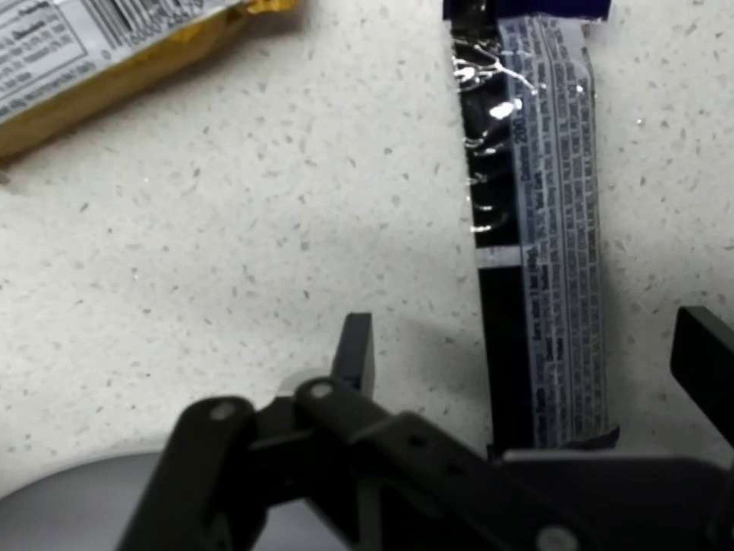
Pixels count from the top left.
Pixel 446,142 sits 17cm from the camera.
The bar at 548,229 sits 16cm from the camera.
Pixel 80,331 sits 20cm from the camera.
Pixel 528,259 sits 16cm from the camera.
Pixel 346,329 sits 15cm from the camera.
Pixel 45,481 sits 20cm from the camera.
